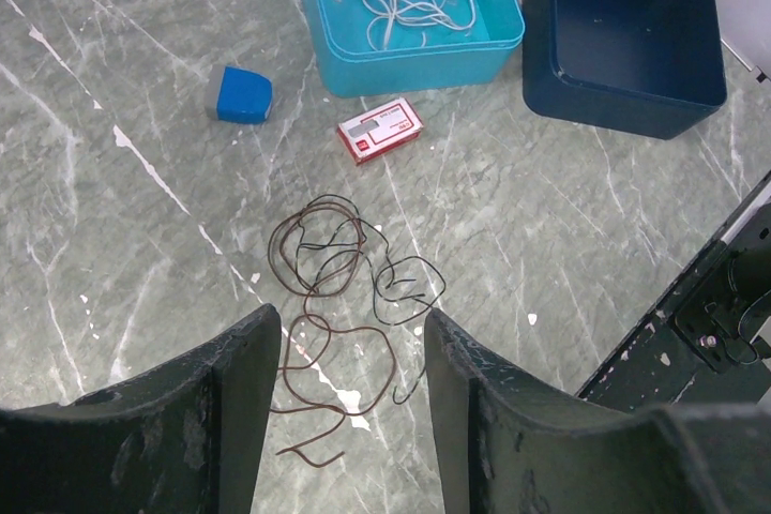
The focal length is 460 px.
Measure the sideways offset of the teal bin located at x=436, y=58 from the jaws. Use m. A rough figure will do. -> 0.06 m right.
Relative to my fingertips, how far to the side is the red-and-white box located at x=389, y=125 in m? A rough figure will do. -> 0.02 m right.
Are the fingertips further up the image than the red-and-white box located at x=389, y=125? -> No.
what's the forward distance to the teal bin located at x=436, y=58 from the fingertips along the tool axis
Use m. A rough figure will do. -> About 0.31 m.
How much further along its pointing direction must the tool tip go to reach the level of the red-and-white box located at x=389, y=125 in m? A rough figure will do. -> About 0.28 m.
